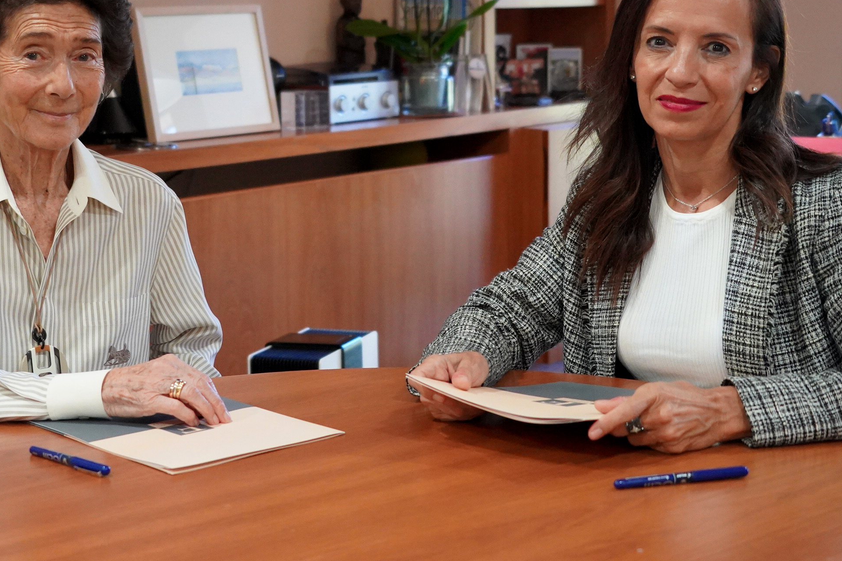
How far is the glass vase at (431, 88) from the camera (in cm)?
359.0
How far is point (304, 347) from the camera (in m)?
2.463
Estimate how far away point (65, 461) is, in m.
1.268
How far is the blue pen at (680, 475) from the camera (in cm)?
120.5
